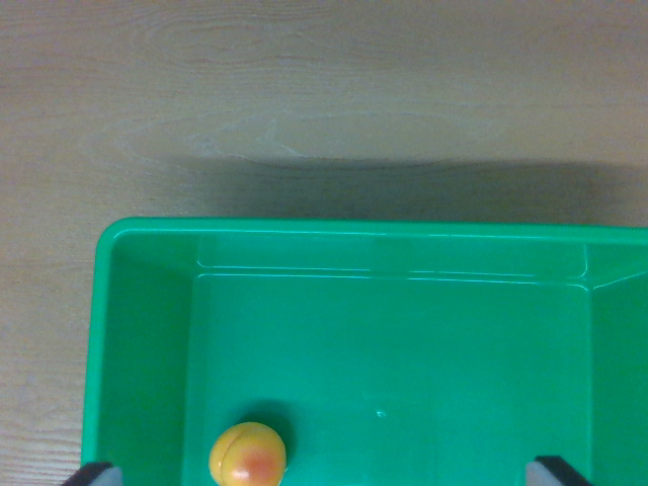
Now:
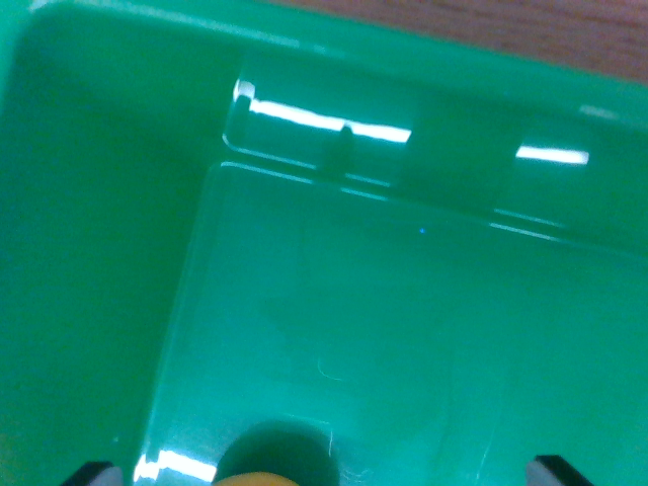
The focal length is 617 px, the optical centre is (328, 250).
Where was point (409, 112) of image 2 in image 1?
[264, 243]
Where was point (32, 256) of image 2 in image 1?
[129, 329]
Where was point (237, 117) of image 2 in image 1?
[202, 255]
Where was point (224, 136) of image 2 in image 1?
[198, 262]
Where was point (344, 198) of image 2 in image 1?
[265, 281]
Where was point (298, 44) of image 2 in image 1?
[214, 232]
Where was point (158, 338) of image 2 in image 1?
[185, 370]
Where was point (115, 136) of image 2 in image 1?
[152, 275]
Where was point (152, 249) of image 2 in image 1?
[174, 323]
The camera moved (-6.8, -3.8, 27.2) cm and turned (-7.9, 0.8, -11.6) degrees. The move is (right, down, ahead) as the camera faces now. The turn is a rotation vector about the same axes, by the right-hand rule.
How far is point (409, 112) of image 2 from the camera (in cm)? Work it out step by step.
Same point in image 1: (264, 243)
Lens distortion: small
With the camera's turn undone = (264, 243) rotated by (7.9, -0.8, 11.6) degrees = (266, 144)
Shift in x = 266 - 409 = -143 px
Pixels from centre = 266 - 328 = -62 px
Depth = (focal length * move right - pixels from centre * move ahead) / shift = (617 * (-6.8) - (-62) * 27.2) / (-143) = (-4195.6 - (-1686.4)) / (-143) = -2509.2 / (-143) = 17.5 cm
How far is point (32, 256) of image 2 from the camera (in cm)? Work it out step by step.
Same point in image 1: (129, 329)
Lens distortion: small
With the camera's turn undone = (129, 329) rotated by (7.9, -0.8, 11.6) degrees = (117, 202)
Shift in x = 117 - 32 = 85 px
Pixels from centre = 117 - 328 = -211 px
Depth = (focal length * move right - pixels from centre * move ahead) / shift = (617 * (-6.8) - (-211) * 27.2) / 85 = (-4195.6 - (-5739.2)) / 85 = 1543.6 / 85 = 18.2 cm
